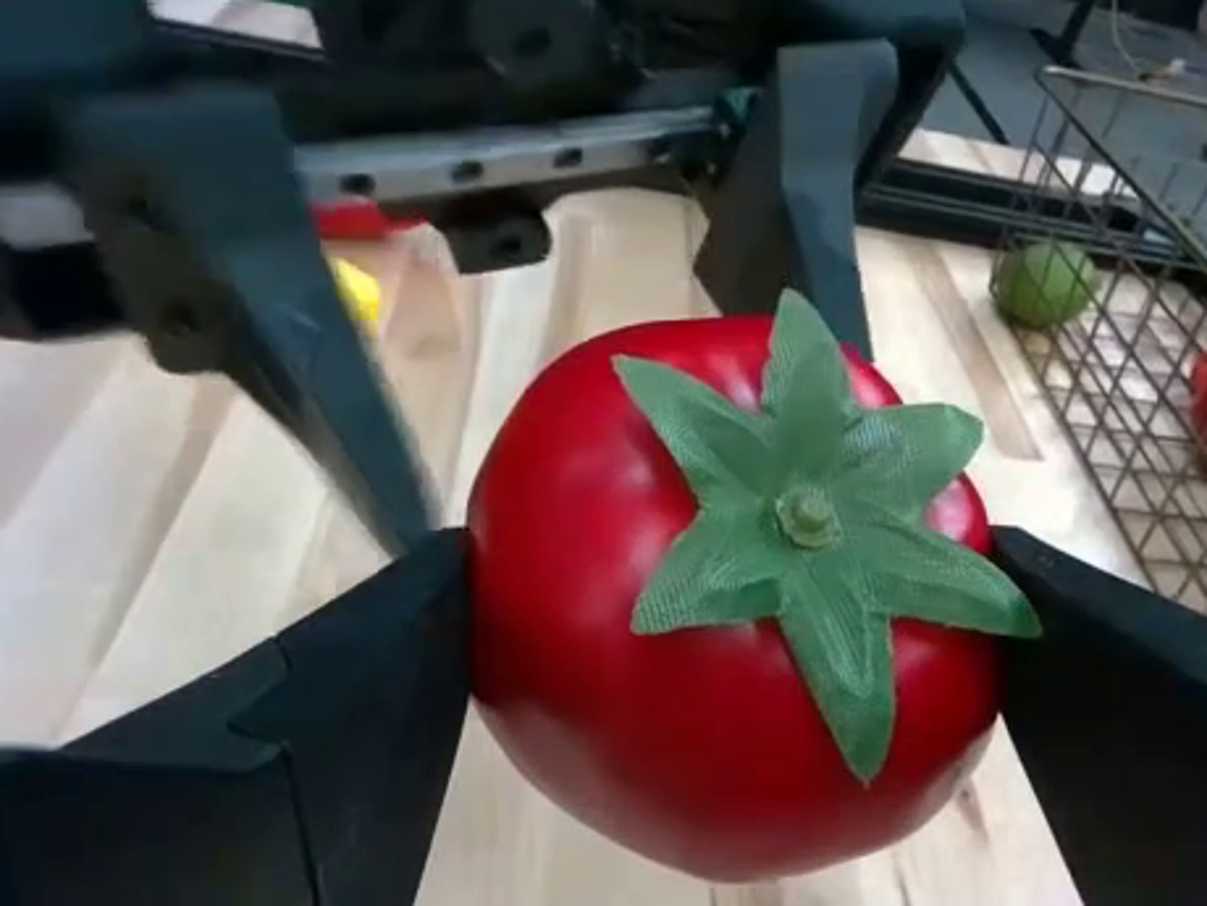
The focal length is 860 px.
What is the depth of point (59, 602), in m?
0.250
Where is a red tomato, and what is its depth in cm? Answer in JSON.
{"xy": [662, 728], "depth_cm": 8.2}
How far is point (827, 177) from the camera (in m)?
0.155
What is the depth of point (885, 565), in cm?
8.4
